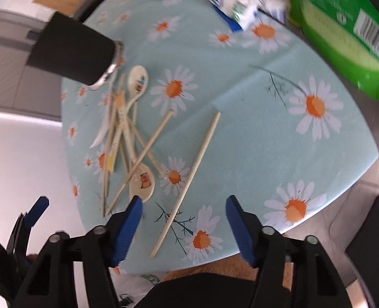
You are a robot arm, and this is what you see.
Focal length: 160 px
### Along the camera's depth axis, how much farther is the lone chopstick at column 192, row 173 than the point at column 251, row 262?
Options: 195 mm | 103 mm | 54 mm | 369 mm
103 mm

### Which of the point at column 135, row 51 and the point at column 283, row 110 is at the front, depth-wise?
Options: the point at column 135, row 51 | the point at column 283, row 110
the point at column 283, row 110

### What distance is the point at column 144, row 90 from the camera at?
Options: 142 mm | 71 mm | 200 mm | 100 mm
200 mm

